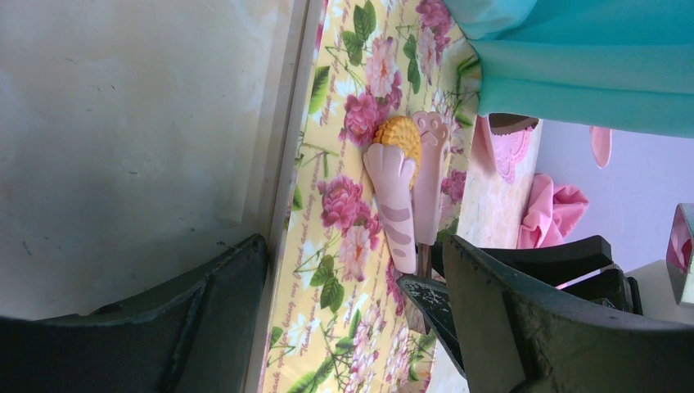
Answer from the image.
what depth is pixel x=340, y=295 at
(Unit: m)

0.200

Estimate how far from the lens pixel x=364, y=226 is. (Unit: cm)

21.0

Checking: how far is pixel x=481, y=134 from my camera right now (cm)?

38.3

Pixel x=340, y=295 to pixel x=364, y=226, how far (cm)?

4.2

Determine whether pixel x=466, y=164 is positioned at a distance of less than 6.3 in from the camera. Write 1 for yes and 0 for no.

0

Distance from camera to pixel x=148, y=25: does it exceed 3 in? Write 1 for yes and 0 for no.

1

